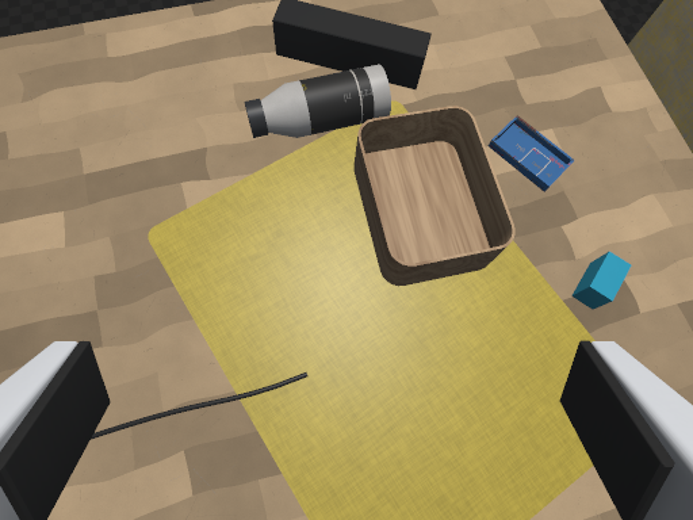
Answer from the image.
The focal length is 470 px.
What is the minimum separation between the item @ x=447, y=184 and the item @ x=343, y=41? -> 0.057 m.
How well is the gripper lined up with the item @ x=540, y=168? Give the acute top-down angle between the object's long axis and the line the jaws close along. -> 45°.
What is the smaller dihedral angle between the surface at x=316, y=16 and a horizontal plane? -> 0°.
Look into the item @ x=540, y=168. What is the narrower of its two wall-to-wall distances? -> 0.034 m.
